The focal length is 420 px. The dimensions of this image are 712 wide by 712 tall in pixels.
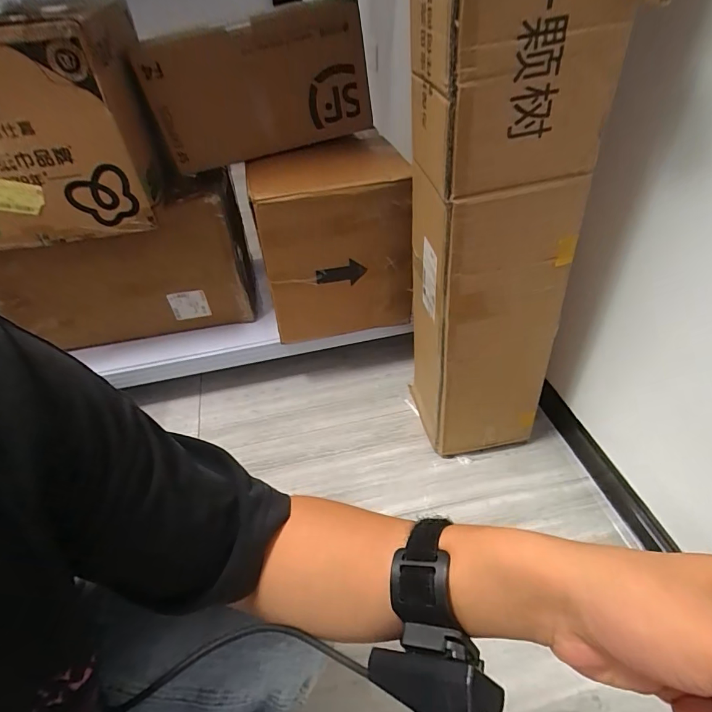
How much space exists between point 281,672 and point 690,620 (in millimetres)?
313

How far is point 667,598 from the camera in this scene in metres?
0.162

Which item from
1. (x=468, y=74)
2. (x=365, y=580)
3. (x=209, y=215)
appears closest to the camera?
(x=365, y=580)

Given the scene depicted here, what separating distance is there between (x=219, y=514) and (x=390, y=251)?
26.65 inches

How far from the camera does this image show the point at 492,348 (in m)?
0.715

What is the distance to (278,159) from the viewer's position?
81.9 centimetres

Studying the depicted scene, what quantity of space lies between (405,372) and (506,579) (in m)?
0.876

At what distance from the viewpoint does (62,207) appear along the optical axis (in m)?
0.689

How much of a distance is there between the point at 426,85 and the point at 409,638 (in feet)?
1.967

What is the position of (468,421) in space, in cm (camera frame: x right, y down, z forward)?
(22.1, 12.9, 82.5)

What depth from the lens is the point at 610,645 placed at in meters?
0.170

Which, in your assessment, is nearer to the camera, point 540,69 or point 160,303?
point 540,69

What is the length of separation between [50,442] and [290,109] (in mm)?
912

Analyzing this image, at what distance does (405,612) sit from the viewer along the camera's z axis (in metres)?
0.238

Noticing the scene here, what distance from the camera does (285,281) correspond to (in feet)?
2.763

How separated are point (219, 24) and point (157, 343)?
0.637 m

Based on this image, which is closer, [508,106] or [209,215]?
[508,106]

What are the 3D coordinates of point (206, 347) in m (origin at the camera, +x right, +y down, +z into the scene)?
(-0.346, -0.021, 0.973)

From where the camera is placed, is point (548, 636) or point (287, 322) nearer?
point (548, 636)

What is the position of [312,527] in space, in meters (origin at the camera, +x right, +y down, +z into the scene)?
(-0.030, 0.117, 0.288)

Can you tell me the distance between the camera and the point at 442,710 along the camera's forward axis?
8.23 inches

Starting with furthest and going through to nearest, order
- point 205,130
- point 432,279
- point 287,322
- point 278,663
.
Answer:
point 205,130 → point 287,322 → point 432,279 → point 278,663

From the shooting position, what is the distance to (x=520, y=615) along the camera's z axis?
0.670 feet
